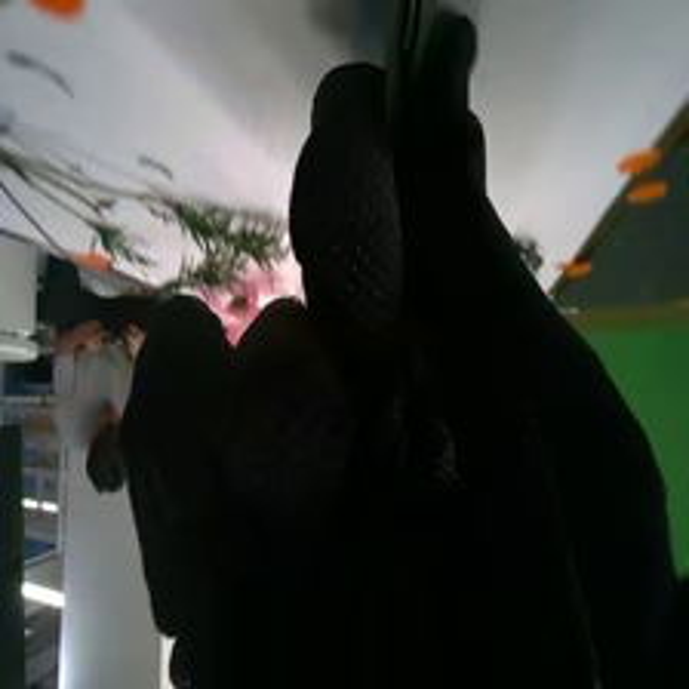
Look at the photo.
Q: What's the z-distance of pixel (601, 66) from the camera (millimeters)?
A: about 100 millimeters
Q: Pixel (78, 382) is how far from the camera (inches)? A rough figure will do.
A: about 70 inches
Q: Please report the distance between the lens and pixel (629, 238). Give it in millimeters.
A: about 204 millimeters
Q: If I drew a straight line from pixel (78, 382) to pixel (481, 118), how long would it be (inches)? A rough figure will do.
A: about 86 inches
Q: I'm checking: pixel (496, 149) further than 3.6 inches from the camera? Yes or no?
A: yes
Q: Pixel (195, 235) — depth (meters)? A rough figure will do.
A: about 0.20 meters
